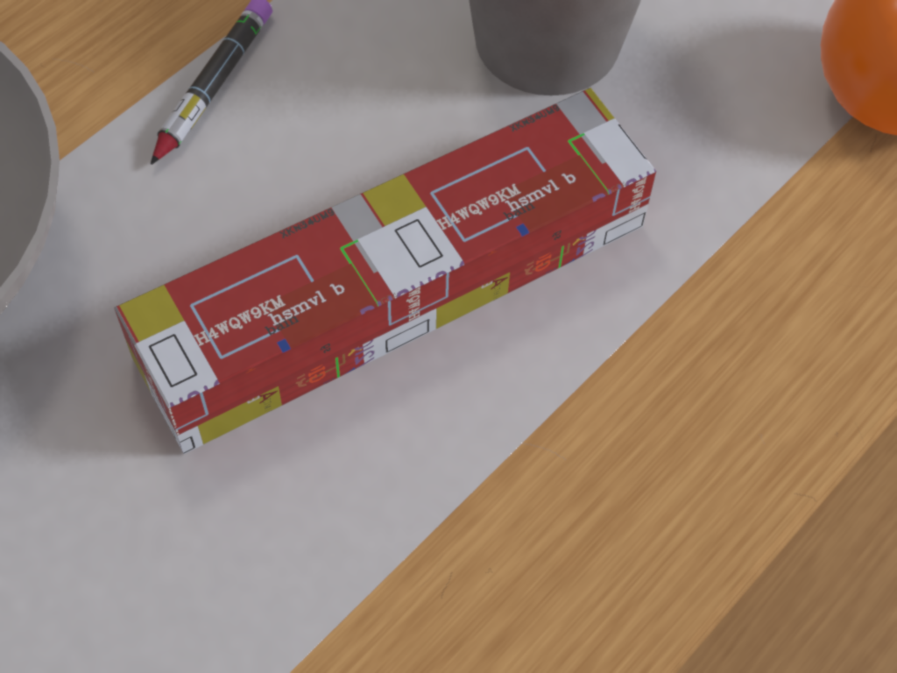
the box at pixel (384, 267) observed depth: 21 inches.
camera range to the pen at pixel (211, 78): 24 inches.
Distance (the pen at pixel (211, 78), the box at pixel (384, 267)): 5 inches.
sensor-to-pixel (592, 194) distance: 22 inches.
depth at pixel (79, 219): 23 inches.
